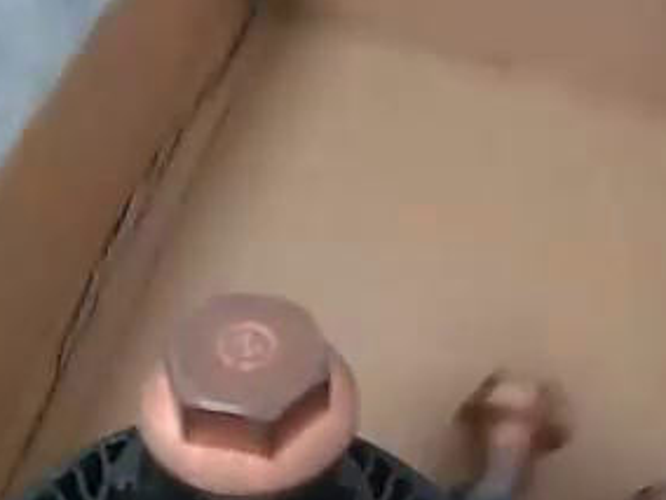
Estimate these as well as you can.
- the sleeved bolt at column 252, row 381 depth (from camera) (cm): 10.4
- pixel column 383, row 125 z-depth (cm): 26.2
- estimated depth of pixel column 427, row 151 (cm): 25.9
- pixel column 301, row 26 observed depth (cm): 27.3
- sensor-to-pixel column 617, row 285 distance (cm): 24.6
